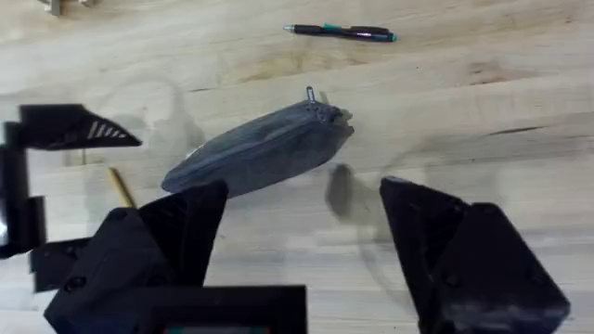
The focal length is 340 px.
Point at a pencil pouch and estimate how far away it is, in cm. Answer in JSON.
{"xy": [277, 147], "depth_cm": 36.0}
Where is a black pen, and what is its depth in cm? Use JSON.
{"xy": [374, 33], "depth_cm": 41.7}
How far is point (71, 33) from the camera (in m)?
0.55
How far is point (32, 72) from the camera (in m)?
0.57
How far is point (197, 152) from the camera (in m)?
0.39
